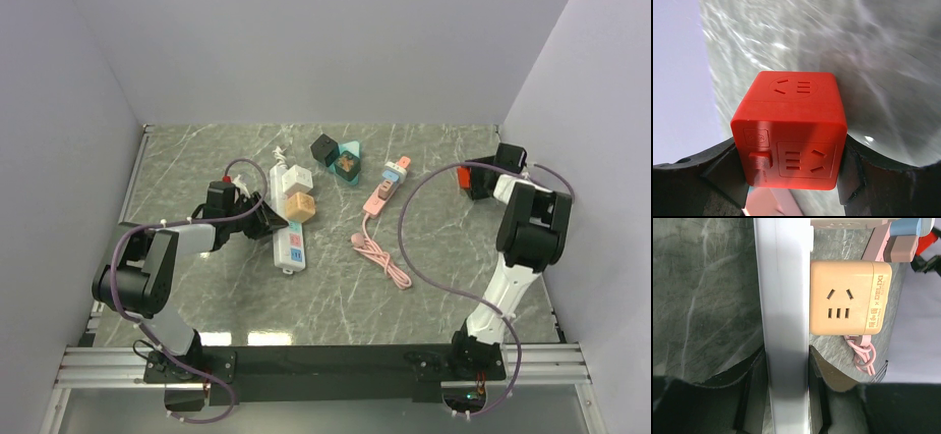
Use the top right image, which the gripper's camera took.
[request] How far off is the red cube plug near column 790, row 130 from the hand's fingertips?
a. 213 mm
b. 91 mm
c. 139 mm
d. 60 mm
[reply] d. 60 mm
